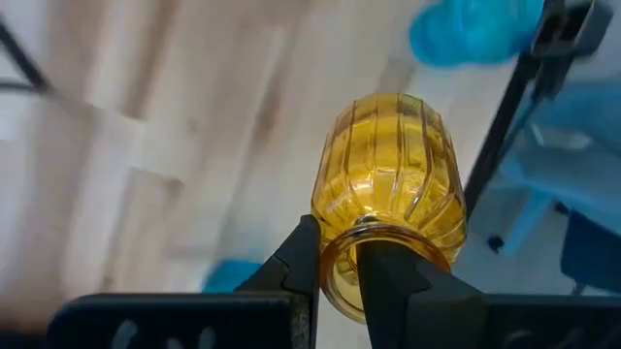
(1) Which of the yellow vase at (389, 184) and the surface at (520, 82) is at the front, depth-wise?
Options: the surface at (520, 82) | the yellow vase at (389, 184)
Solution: the yellow vase at (389, 184)
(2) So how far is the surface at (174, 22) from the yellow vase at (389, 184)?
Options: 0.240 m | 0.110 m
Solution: 0.240 m
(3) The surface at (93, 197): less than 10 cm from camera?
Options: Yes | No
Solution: No
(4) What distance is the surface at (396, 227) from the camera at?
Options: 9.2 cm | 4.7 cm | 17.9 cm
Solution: 9.2 cm
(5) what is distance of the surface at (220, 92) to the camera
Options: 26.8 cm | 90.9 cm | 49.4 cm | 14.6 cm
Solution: 26.8 cm
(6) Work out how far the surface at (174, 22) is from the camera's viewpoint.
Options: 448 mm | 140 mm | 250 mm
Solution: 250 mm
